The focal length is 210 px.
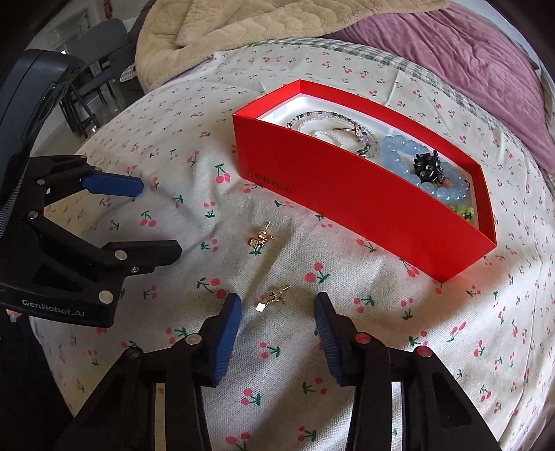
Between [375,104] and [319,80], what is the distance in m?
0.172

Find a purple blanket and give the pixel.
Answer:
[468,58]

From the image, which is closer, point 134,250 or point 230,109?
point 134,250

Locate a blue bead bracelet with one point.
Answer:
(402, 156)

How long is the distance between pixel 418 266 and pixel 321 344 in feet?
0.277

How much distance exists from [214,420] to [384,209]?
0.153 m

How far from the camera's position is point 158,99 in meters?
0.282

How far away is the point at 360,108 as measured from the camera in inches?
5.66

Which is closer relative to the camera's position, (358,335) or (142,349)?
(358,335)

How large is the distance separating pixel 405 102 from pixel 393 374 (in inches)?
13.63

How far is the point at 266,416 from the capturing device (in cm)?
8.8

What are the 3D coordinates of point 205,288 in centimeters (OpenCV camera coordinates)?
(-4.5, 2.7, 12.5)

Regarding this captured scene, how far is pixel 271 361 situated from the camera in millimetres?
106

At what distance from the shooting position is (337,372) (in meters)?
0.067

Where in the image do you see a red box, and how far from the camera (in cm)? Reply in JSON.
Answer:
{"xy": [347, 205], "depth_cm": 12.4}

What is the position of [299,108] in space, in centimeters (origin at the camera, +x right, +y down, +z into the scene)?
(1.8, -11.5, 15.3)

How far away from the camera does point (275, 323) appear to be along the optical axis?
117mm

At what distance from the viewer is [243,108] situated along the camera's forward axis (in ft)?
0.385

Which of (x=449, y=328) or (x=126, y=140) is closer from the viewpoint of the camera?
(x=449, y=328)

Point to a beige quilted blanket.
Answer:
(242, 20)

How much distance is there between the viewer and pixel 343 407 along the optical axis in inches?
3.23
